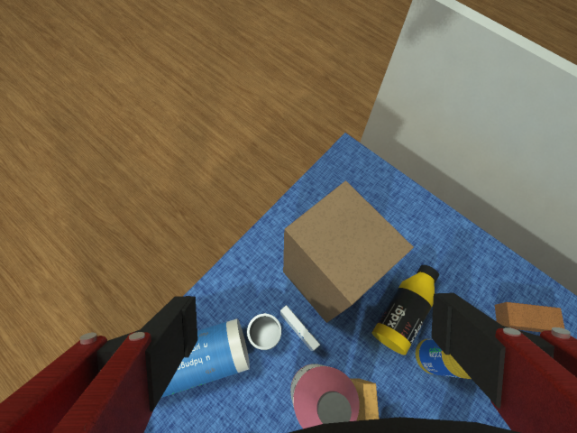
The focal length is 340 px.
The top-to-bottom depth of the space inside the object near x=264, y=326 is 3.5 cm.
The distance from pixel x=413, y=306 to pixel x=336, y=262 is 20.1 cm.
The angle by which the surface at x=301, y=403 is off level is 61°.
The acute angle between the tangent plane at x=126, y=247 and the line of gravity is 90°.
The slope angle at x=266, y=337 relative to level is 0°.
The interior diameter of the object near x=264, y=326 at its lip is 4.2 cm.
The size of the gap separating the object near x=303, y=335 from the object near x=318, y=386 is 1.8 cm.
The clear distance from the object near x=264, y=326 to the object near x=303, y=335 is 1.1 cm.
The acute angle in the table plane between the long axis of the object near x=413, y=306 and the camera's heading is 33°.
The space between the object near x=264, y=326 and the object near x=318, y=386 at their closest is 4.7 cm.
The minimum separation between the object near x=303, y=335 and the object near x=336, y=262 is 3.4 cm.
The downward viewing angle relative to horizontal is 68°.
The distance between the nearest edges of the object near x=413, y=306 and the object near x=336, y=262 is 3.8 cm.
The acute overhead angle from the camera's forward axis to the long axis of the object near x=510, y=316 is 87°.
